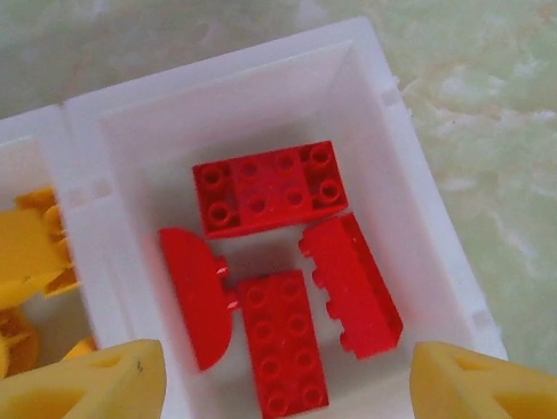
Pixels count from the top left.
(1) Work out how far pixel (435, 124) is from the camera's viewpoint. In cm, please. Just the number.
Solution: 25.5
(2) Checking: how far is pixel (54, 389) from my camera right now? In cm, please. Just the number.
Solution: 7.1
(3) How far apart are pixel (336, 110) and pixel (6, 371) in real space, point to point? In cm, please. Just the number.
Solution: 18.4
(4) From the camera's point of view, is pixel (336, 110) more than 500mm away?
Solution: No
